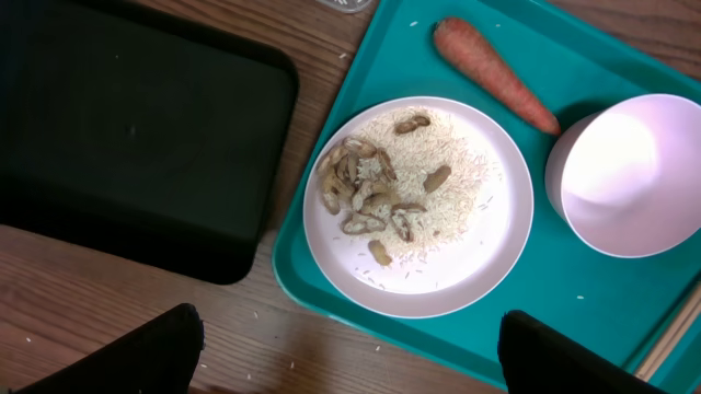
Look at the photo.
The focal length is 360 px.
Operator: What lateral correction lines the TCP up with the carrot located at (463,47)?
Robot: About 8.1 cm right, I think.
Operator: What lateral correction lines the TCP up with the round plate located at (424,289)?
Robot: About 6.6 cm right, I think.
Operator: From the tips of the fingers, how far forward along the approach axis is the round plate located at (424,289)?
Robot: 18.1 cm forward.
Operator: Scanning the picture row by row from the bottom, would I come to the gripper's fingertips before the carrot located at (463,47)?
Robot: Yes.
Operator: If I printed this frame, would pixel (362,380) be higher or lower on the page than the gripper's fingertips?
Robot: Pixel (362,380) is lower in the frame.
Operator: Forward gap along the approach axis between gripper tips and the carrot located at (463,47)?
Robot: Still 20.6 cm.
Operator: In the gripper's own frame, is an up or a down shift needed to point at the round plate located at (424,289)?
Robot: Move the gripper down.
